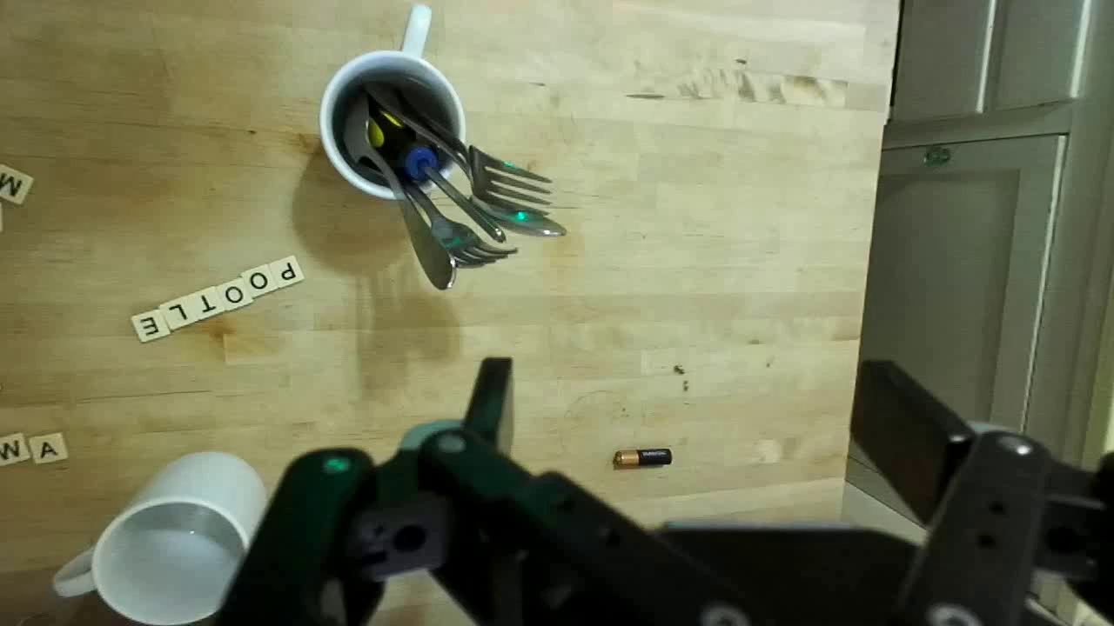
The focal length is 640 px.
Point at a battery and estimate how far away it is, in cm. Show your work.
Position in the image: (643, 457)
Opposite edges: (612, 460), (671, 456)
Span in pixels = sqrt((671 - 612)^2 + (460 - 456)^2) = 59 px
True span: about 5.4 cm
Depth = focal length * true span / span in pixels = 640 * 5.4 / 59 = 58.6 cm
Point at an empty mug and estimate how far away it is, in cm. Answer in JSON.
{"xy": [170, 556], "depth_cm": 42.7}
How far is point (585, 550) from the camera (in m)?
0.082
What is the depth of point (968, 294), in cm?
102.0
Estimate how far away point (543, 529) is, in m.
0.086
